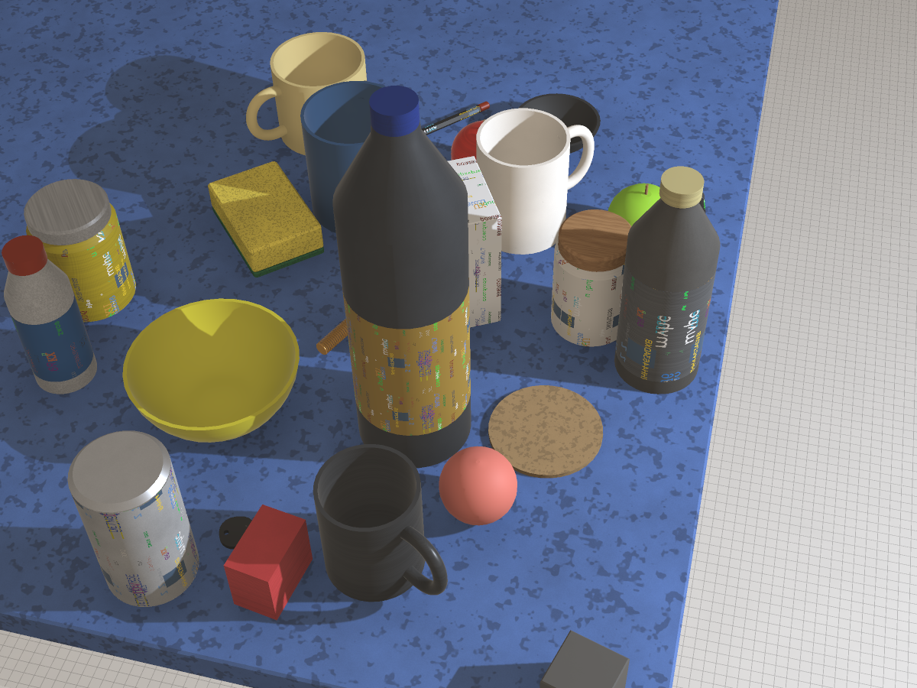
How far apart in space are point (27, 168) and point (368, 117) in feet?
1.101

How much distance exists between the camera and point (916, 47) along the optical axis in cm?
257.4

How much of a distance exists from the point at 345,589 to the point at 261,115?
0.555m

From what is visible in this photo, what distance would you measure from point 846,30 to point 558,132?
170.5cm

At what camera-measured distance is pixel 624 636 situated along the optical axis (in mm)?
894

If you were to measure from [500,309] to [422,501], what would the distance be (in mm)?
193

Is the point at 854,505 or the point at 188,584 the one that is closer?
the point at 188,584

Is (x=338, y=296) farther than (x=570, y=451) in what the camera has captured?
Yes

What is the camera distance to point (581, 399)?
3.380 ft

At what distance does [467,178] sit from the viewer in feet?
3.407

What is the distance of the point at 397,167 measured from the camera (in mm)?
804

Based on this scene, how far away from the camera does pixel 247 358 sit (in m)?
1.056

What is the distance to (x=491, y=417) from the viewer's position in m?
1.020

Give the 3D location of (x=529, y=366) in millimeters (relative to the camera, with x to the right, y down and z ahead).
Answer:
(58, 18, 1060)

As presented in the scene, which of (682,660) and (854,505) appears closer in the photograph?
(682,660)

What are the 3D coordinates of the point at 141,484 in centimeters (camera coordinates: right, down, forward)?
(-20.2, 9.0, 83.6)

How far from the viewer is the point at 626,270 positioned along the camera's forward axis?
0.974m
